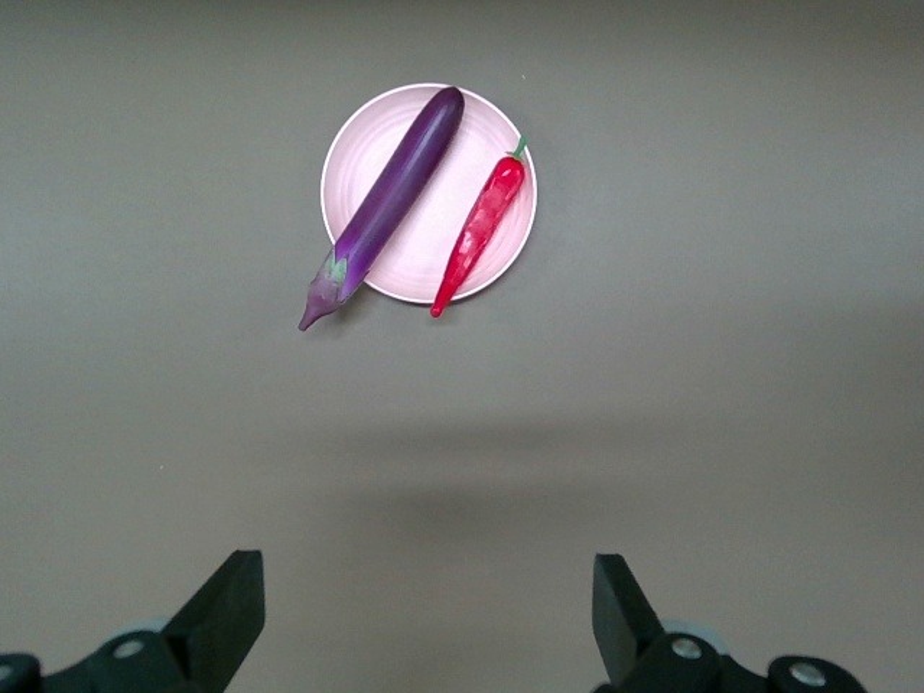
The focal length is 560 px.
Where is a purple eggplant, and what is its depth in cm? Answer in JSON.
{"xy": [415, 159], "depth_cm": 48.8}
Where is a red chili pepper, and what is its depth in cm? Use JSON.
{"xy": [506, 181], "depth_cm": 50.2}
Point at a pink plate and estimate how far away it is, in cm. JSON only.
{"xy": [409, 267], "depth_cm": 53.7}
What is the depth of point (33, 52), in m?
0.536
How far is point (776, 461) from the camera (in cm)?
54.2
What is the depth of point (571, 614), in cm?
55.7
